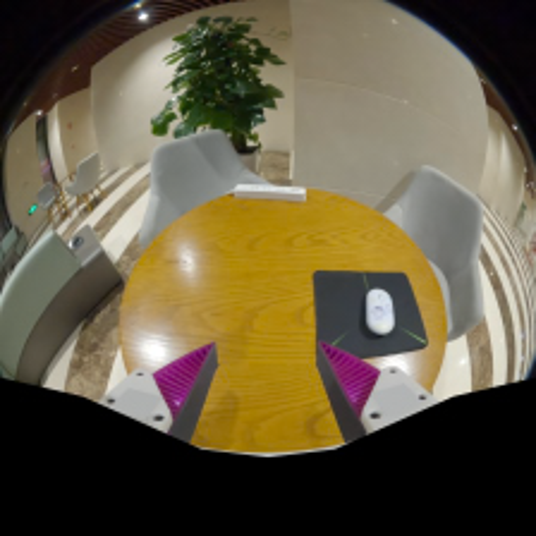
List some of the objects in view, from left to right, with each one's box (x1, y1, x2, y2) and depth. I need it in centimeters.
1. gray chair: [139, 129, 268, 249]; 107.5 cm
2. white power strip: [234, 184, 306, 201]; 66.4 cm
3. black mouse pad: [313, 270, 428, 359]; 41.2 cm
4. white computer mouse: [366, 287, 395, 335]; 36.1 cm

